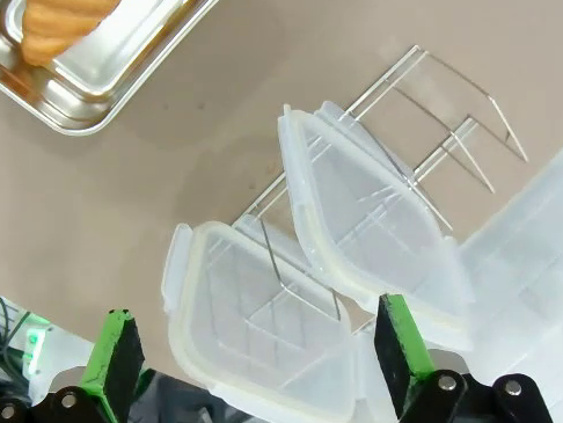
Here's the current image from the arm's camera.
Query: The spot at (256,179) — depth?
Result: 0.341 meters.
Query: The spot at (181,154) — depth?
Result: 0.318 meters.
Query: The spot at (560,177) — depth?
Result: 1.205 meters.
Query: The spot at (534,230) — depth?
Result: 1.205 meters.
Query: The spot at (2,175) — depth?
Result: 0.297 meters.
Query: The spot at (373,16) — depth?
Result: 0.289 meters.
